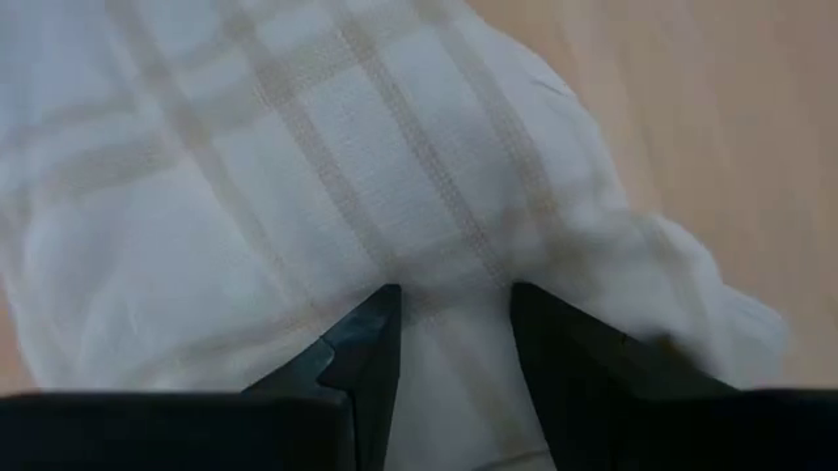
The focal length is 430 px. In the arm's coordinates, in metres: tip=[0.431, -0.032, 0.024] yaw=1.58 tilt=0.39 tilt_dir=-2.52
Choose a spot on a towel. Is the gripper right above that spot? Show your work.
Towel: pixel (278, 155)
Spot straight below the gripper: (459, 304)
Offset right in the image ≈ -0.047 m
Offset up in the image ≈ 0.038 m
Image right, in the arm's axes = (cos(yaw), sin(yaw)) = (cos(1.58), sin(1.58)) = (-0.009, 1.000)
Image up, in the arm's axes = (-sin(yaw), cos(yaw)) = (-1.000, -0.009)
Move = offset right × image right + offset up × image up = -0.047 × (-0.009, 1.000) + 0.038 × (-1.000, -0.009) = (-0.038, -0.047) m
Goal = tip + move = (0.431, -0.032) + (-0.038, -0.047) = (0.393, -0.079) m
Length of the move = √((-0.038)² + (-0.047)²) = 0.060 m
Lined up (within 0.02 m)? 0.060 ≥ 0.02, so no
